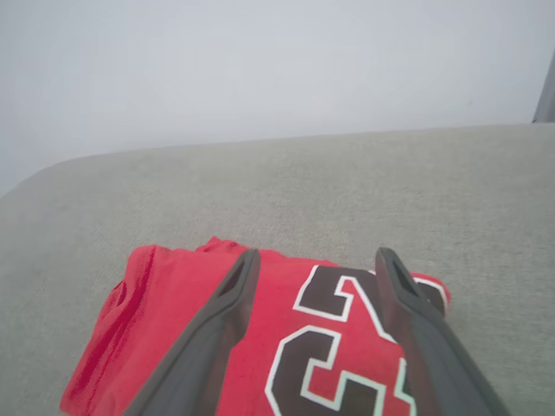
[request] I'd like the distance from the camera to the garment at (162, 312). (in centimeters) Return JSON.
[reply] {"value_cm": 18.2}
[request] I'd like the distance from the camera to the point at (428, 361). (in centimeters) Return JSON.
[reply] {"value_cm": 6.1}
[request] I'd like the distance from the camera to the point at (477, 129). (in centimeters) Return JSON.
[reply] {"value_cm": 30.5}
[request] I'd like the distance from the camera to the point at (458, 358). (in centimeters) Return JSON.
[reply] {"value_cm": 5.9}
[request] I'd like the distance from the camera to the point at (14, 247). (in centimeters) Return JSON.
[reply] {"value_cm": 40.2}
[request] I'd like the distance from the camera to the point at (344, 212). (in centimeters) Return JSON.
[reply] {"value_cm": 26.0}
